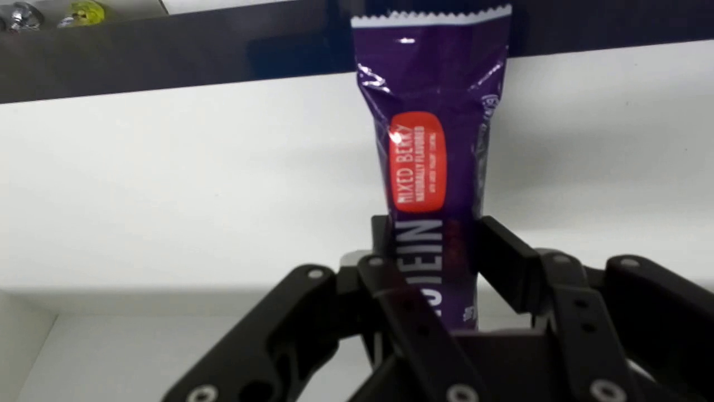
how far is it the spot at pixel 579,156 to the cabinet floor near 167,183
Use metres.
roughly 0.254 m
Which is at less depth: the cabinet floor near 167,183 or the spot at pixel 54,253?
the cabinet floor near 167,183
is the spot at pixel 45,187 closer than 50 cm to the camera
yes
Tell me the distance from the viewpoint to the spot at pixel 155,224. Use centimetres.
roughly 31.7 cm
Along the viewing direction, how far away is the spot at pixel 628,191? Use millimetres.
roughly 251 mm
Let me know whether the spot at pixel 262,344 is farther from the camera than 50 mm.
yes
